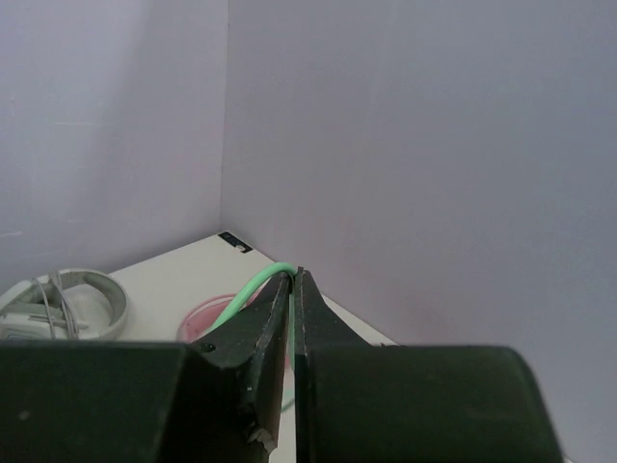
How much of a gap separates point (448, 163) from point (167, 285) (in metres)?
0.611

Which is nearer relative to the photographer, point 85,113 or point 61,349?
point 61,349

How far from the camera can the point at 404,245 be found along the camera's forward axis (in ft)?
2.271

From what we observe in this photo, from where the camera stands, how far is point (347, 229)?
2.520 feet

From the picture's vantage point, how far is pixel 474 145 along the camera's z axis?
56.4 centimetres

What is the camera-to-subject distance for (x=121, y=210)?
808 millimetres

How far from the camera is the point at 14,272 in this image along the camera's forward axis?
2.282 ft

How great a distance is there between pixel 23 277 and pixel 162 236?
0.950ft

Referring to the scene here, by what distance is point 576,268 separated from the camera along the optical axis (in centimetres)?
51.9

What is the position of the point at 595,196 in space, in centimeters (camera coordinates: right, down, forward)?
(37.1, -5.3, 48.3)

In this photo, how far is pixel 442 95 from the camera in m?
0.575

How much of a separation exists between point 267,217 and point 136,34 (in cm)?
45.4

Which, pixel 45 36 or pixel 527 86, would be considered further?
pixel 45 36

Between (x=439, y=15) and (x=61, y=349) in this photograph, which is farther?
(x=439, y=15)

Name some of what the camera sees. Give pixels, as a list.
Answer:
- cable (253,289)

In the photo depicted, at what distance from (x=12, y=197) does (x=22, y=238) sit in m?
0.083

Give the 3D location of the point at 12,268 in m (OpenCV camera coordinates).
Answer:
(-0.547, 0.058, 0.688)

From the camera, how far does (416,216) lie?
66.0cm
